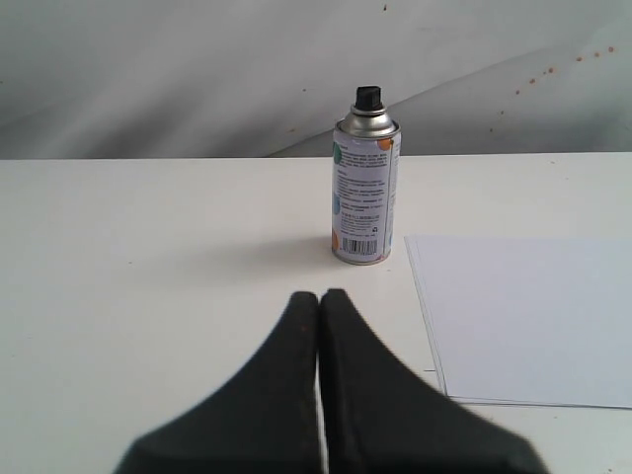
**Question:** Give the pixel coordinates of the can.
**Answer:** (364, 189)

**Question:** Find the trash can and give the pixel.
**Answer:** Not found.

